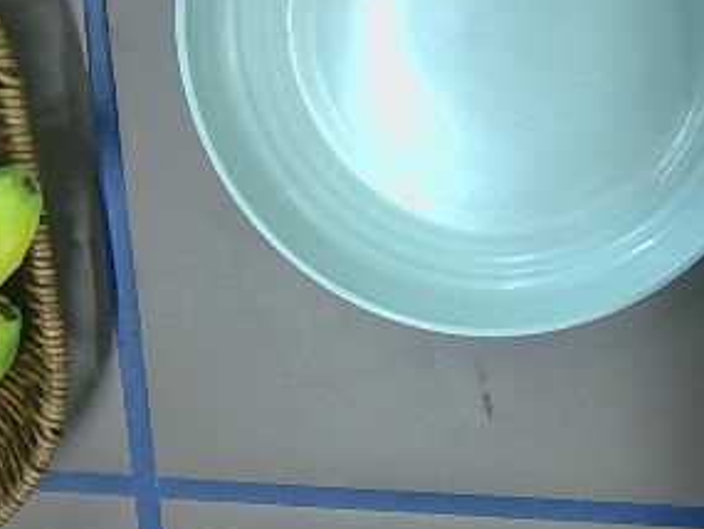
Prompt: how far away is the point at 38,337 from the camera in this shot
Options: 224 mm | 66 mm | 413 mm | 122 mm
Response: 413 mm

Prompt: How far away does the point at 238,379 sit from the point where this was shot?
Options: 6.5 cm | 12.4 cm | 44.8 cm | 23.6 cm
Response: 44.8 cm

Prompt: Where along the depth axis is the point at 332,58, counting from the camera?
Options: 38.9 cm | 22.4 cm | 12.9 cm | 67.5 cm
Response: 38.9 cm

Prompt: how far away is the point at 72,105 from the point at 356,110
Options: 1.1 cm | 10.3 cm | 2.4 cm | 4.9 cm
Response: 10.3 cm

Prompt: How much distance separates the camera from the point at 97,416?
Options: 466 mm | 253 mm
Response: 466 mm

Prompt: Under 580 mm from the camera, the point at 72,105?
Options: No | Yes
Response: Yes

